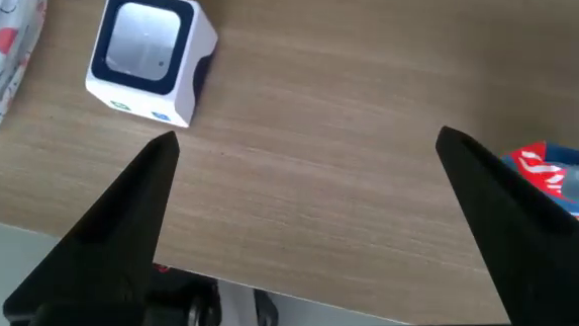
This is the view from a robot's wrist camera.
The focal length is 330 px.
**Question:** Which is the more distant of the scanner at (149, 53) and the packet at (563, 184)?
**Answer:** That would be the scanner.

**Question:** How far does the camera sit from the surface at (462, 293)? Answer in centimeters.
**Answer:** Looks like 33.7 cm.

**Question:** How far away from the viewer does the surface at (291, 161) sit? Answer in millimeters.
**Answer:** 354 mm, roughly.

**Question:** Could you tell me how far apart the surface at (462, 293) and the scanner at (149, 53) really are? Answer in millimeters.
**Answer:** About 389 mm.

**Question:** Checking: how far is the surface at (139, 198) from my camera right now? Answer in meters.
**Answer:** The camera is 0.090 m from the surface at (139, 198).

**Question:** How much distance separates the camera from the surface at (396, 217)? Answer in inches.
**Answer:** The surface at (396, 217) sits about 13.6 in away.

